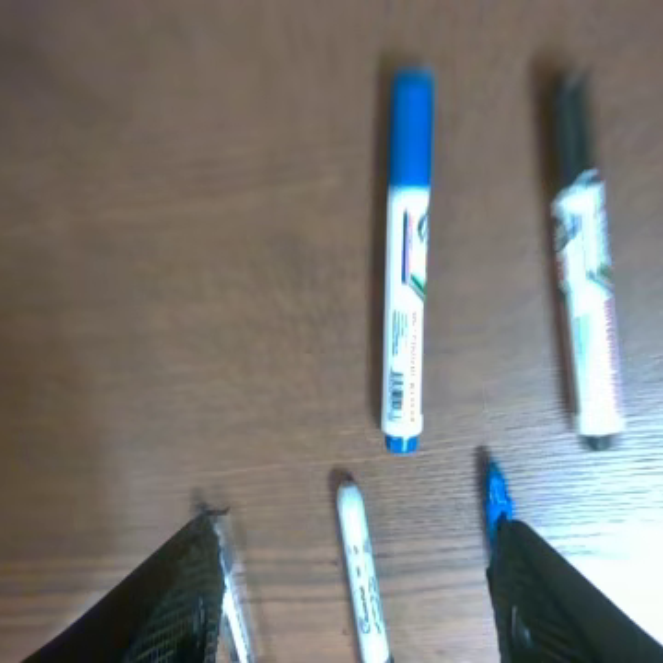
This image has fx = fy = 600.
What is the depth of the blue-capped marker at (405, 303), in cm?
22.4
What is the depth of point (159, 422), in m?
0.26
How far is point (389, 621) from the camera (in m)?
0.27
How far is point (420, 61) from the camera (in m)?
0.22
